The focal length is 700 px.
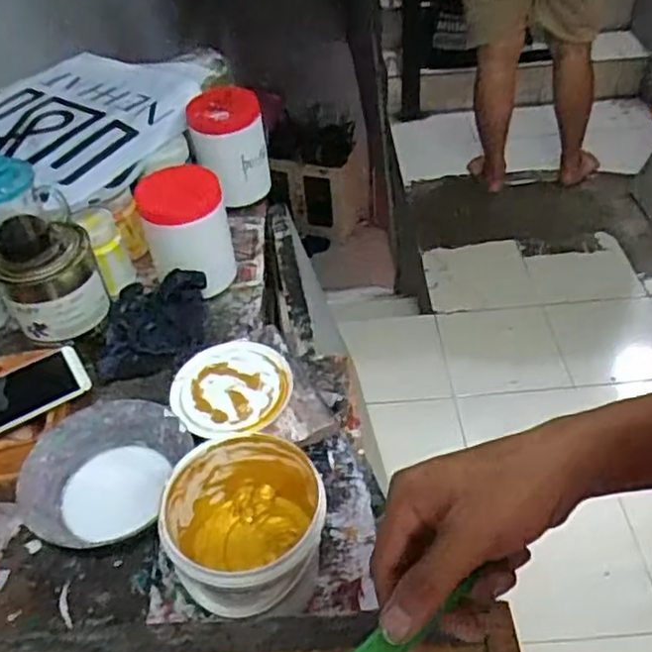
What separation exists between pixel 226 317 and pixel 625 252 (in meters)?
1.544

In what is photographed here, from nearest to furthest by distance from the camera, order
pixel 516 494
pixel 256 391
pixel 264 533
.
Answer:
pixel 516 494
pixel 264 533
pixel 256 391

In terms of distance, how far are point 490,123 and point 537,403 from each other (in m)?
1.006

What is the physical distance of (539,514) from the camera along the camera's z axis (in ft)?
1.133

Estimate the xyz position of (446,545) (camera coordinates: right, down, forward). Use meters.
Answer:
(0.061, 0.111, 0.354)

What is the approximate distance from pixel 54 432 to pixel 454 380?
127.2 centimetres

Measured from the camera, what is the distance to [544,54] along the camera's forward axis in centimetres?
242.8

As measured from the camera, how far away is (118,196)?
0.909 metres

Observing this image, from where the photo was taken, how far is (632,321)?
1.879m

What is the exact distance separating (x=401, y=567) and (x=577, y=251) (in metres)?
1.881

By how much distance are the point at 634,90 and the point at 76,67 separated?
2105 mm

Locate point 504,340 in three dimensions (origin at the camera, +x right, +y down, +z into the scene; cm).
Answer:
(48.2, 3.9, 188.5)

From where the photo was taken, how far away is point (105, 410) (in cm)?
69.5

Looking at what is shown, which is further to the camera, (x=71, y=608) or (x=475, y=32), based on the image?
(x=475, y=32)

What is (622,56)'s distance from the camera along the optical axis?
7.801ft

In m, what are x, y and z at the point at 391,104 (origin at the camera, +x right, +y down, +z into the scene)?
(0.261, -0.877, 2.768)

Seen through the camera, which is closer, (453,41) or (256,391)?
(256,391)

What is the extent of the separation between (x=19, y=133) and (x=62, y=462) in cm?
49.9

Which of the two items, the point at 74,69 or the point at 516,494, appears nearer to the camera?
the point at 516,494

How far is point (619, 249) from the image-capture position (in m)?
2.045

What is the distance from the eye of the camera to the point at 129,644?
444 mm

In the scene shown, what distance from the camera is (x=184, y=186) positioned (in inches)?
32.85

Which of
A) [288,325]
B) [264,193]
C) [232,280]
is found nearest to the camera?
[232,280]
